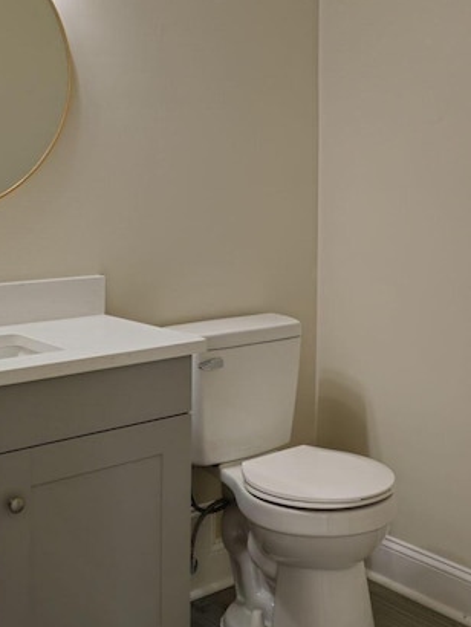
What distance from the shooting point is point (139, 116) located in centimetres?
252

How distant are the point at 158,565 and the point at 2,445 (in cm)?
50

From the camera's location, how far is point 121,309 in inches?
101

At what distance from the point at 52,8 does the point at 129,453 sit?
1150 millimetres

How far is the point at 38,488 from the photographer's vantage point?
195 centimetres

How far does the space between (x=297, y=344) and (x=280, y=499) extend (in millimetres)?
576

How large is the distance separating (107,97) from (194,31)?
0.37 metres

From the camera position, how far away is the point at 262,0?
275 cm

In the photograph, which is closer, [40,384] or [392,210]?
[40,384]

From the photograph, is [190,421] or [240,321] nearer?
[190,421]

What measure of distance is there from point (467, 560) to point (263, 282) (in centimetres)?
102

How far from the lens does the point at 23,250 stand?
2349 mm

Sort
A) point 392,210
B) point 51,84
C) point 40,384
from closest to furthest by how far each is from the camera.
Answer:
1. point 40,384
2. point 51,84
3. point 392,210

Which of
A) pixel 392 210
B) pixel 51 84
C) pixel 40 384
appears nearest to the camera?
pixel 40 384

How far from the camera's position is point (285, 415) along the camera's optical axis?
107 inches

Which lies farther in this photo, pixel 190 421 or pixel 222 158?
pixel 222 158

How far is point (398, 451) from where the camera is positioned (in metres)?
2.87

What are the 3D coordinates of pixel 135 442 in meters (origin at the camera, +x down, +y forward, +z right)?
(0.28, 2.08, -0.22)

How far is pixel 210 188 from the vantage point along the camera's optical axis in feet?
8.90

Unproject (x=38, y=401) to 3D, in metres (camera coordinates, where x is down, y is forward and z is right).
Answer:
(0.17, 1.92, -0.40)

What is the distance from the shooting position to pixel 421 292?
107 inches

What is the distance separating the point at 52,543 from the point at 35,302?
2.12 feet

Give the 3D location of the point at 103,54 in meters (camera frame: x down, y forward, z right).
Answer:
(-0.71, 2.42, -0.37)
